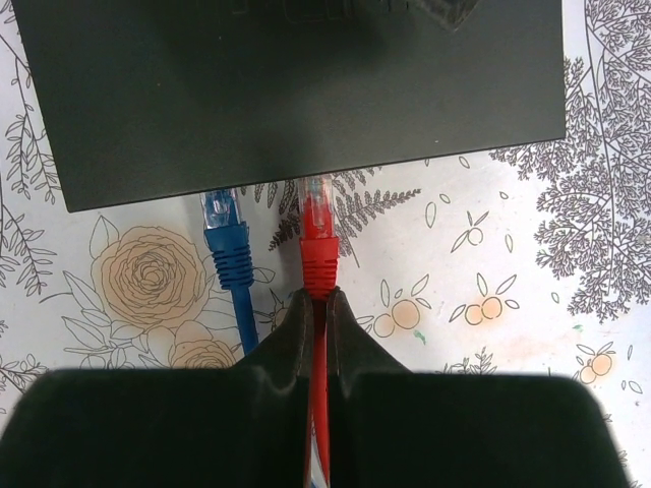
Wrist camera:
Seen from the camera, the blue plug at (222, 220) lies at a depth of 0.135 m.
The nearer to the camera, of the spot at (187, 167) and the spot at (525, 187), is the spot at (187, 167).
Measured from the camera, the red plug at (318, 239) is 0.135 m away.
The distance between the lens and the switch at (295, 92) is 0.118 m.
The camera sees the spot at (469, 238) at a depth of 0.159 m.
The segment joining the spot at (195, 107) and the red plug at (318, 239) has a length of 0.056 m.
